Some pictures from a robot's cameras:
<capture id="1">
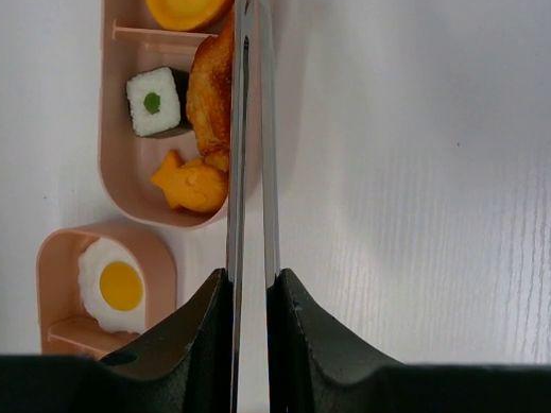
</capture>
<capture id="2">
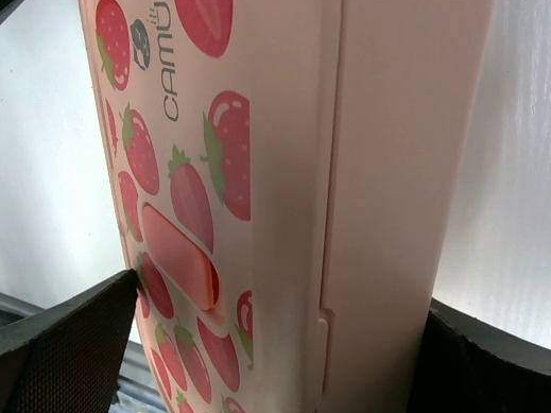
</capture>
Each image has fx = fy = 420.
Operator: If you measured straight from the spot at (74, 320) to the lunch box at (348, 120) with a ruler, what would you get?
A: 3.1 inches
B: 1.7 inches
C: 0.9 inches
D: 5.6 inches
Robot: A
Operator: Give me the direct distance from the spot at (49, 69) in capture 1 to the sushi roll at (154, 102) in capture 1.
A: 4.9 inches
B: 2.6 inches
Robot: A
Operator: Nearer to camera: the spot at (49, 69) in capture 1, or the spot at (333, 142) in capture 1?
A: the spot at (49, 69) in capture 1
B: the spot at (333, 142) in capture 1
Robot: B
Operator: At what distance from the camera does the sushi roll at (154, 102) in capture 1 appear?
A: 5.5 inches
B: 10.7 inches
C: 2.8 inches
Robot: B
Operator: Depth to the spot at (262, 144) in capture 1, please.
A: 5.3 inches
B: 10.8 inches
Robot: B
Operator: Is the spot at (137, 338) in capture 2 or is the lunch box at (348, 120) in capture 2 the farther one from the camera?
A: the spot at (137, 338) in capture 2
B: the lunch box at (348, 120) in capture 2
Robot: A
